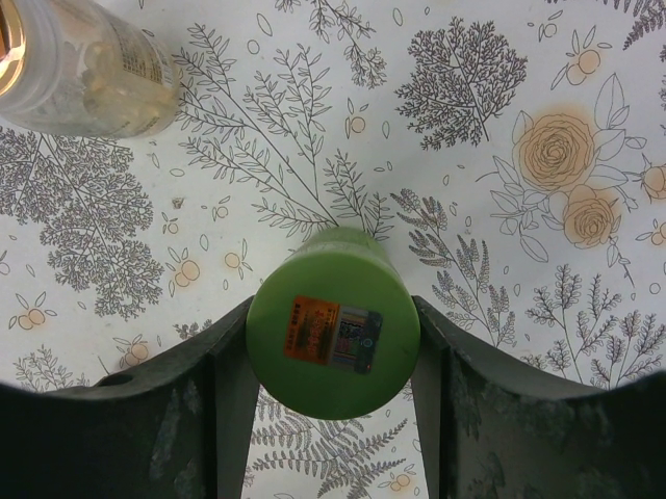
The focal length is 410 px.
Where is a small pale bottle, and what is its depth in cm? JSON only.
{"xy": [84, 75], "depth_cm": 13.1}
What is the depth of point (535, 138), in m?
0.203
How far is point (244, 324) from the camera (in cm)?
11.3
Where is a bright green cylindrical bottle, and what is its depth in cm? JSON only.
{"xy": [334, 333], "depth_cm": 11.4}
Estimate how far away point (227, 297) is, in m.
0.226
